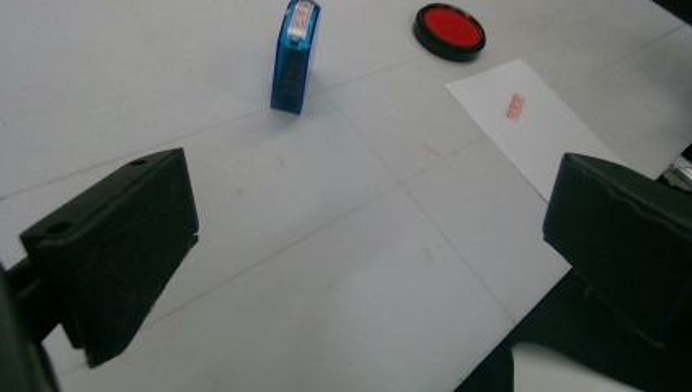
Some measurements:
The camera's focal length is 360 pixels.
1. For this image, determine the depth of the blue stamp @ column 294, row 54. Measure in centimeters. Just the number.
20.6
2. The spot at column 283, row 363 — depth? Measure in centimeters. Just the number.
16.3
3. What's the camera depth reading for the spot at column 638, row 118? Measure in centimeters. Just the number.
34.4
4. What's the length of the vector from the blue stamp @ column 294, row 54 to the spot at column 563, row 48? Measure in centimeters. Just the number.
32.5
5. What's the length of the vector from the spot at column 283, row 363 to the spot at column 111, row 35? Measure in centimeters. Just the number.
24.1
